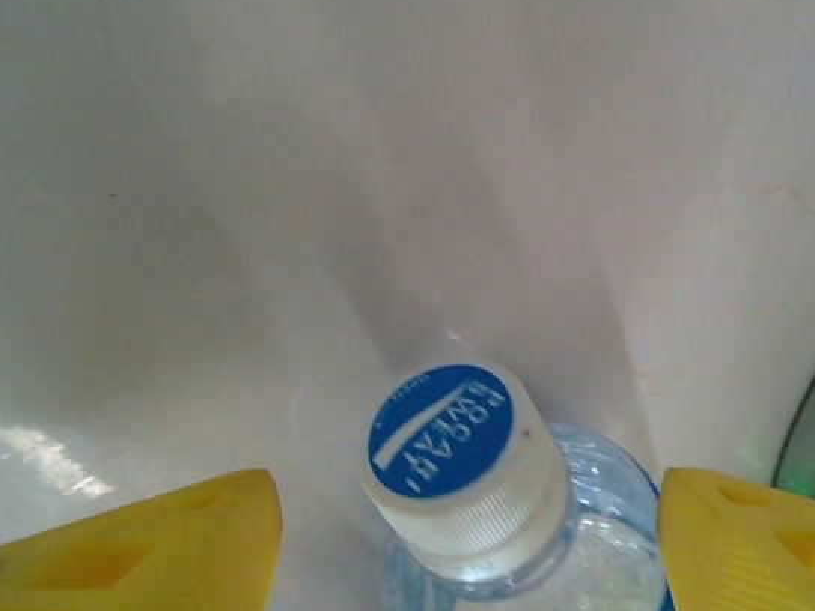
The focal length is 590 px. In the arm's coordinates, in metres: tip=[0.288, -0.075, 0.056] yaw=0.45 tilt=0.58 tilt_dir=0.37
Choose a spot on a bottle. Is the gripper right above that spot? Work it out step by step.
Bottle: pixel (521, 518)
Where the gripper would land: (467, 497)
Gap right in the picture ≈ 0.004 m
Gap up in the picture ≈ 0.001 m
Picture right, in the arm's axes = (cos(yaw), sin(yaw)) = (cos(0.45), sin(0.45)) = (0.900, 0.435)
Picture up, in the arm's axes = (-sin(yaw), cos(yaw)) = (-0.435, 0.900)
Move = gap right · picture right + gap up · picture up = 0.004 · (0.900, 0.435) + 0.001 · (-0.435, 0.900) = (0.003, 0.003) m
New position = tip + move = (0.288, -0.075) + (0.003, 0.003) = (0.291, -0.072) m
Distance to move = √(0.003² + 0.003²) = 0.004 m
Lined up (within 0.02 m)? 0.004 < 0.02, so yes
